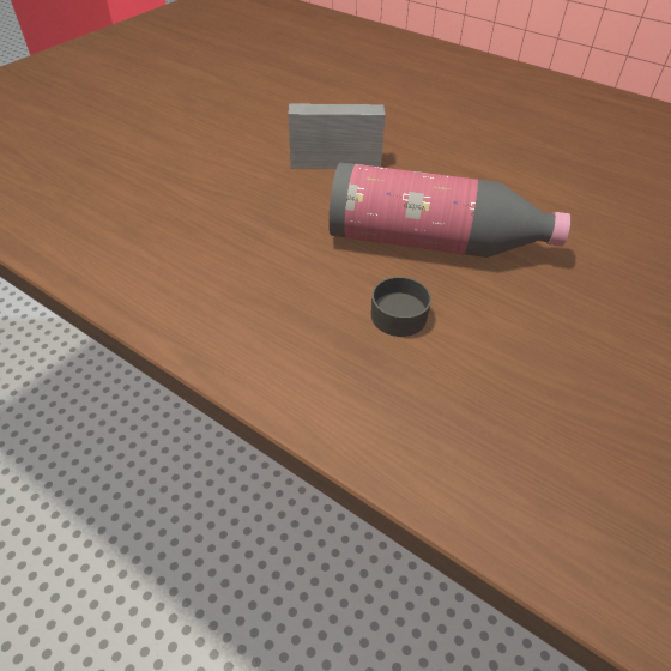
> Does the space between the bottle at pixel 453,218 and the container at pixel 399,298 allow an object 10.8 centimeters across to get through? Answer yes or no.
no
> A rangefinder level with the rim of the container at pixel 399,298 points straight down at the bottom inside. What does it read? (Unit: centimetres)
1.8 centimeters
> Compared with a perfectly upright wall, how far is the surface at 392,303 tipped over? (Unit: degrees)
90 degrees
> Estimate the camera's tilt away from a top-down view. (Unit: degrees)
42 degrees
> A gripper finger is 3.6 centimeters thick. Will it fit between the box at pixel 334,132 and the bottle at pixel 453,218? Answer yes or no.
yes
